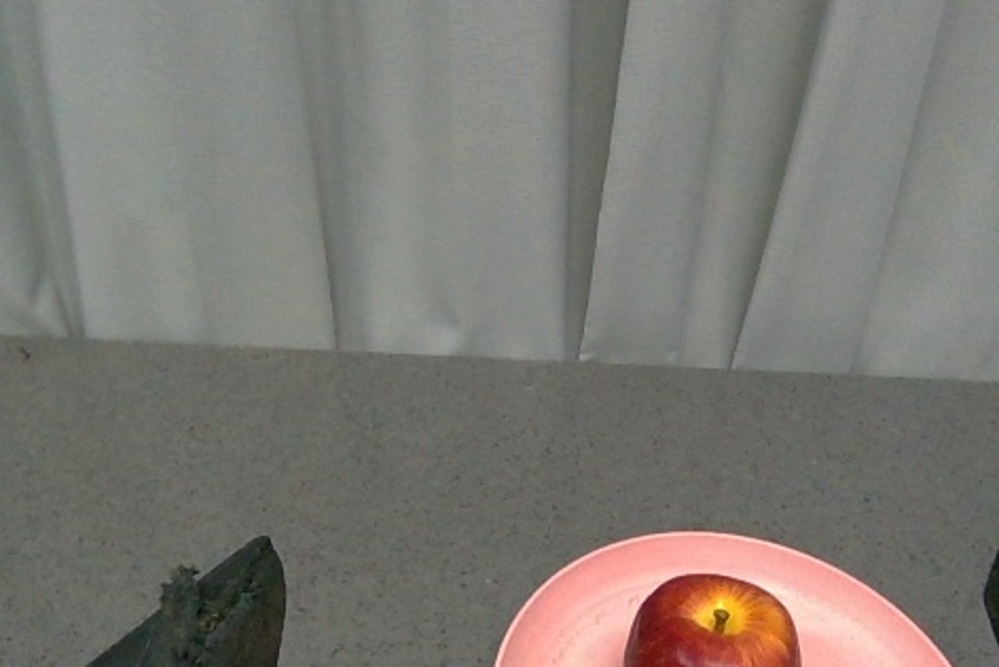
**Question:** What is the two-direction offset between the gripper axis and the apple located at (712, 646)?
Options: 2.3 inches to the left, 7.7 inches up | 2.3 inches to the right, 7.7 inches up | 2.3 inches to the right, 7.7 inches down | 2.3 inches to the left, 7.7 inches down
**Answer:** 2.3 inches to the right, 7.7 inches down

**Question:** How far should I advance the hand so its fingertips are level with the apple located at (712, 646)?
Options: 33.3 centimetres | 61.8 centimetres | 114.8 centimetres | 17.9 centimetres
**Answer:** 17.9 centimetres

